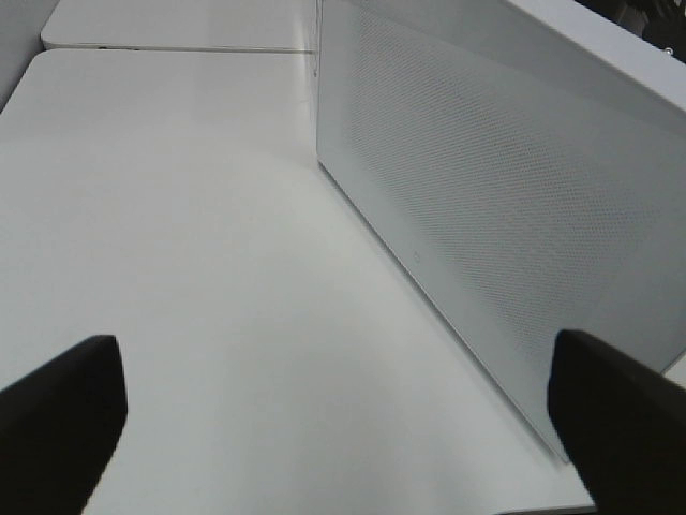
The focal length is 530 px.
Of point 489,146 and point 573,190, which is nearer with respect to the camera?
point 573,190

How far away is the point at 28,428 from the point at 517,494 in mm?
333

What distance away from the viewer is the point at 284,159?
0.554m

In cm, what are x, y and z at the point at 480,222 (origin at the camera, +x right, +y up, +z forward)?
(9.1, 0.7, 34.5)

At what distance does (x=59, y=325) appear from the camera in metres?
0.411

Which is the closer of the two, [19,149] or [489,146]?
[489,146]

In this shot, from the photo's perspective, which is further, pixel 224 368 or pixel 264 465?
pixel 224 368

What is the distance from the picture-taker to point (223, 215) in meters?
0.497

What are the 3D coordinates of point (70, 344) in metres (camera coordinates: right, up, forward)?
(-0.203, -0.083, 0.400)

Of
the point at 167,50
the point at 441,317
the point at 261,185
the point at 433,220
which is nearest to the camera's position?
the point at 433,220

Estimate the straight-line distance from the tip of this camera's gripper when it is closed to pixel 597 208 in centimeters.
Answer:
19.4

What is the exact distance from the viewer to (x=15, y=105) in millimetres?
597

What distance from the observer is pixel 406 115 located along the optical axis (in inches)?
14.86

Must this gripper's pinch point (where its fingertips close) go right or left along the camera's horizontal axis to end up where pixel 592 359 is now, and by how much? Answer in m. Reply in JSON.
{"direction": "right", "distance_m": 0.049}

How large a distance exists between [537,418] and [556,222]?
0.156 meters

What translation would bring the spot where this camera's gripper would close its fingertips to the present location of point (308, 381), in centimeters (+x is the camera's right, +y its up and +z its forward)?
(-2.4, -7.6, 26.7)

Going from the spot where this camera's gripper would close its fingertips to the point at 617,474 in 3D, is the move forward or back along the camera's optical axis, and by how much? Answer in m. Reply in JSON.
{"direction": "back", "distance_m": 0.023}

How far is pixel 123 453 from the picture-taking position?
1.144 feet

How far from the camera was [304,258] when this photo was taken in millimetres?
467

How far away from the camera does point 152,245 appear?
0.469 metres

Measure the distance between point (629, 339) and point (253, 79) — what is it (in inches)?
20.42

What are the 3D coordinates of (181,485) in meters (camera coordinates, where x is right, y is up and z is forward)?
(-0.101, -0.159, 0.337)

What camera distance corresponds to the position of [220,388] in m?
0.381

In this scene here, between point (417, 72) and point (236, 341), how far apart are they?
0.237 metres

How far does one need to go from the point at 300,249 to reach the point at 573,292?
244 mm

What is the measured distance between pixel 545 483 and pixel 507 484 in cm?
2.5

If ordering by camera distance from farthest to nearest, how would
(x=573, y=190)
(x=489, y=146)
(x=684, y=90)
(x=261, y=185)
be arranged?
(x=261, y=185), (x=489, y=146), (x=573, y=190), (x=684, y=90)
